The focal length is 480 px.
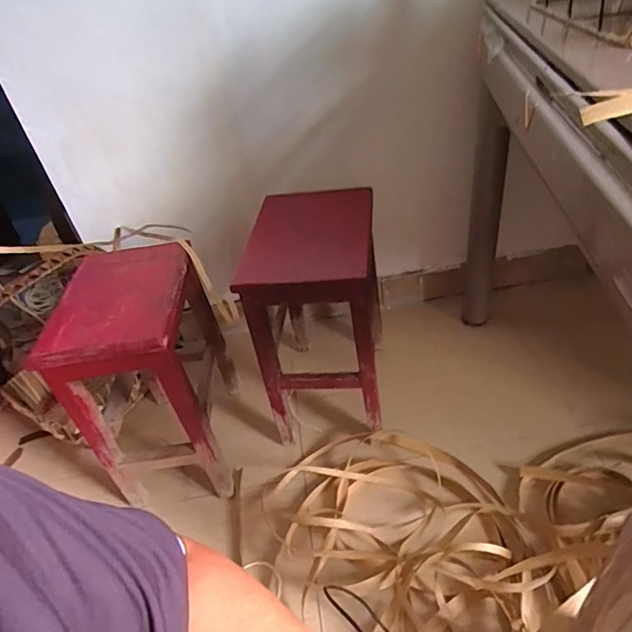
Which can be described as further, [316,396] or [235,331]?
[235,331]

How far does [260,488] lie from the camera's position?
1035 millimetres

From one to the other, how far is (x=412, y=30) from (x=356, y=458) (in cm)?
95.1

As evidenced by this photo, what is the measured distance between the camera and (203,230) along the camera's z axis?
1338 millimetres

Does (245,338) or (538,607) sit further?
(245,338)

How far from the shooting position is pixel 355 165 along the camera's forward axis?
4.025 feet

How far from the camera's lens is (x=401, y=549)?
2.942 feet

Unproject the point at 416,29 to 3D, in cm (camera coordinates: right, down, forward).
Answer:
(22.2, -63.5, 107.2)

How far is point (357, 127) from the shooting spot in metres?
1.15

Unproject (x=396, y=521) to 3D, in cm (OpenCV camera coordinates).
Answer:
(15.6, 39.7, 93.7)

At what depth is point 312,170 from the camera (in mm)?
1194

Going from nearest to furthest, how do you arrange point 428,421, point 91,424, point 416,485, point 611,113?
point 611,113, point 91,424, point 416,485, point 428,421

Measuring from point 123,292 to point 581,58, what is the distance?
2.543ft

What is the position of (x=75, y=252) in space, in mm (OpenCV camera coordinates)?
(-534, -141, 1072)

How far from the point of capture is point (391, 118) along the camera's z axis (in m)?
1.18

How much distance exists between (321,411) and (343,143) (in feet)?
2.14

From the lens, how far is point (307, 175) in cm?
120.8

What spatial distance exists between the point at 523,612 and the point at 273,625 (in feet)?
2.21

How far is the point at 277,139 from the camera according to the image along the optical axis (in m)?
1.12

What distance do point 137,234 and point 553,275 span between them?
1.14 m

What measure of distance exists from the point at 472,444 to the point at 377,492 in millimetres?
242

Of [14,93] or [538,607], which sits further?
[14,93]

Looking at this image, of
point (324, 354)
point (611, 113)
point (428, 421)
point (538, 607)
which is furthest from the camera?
point (324, 354)
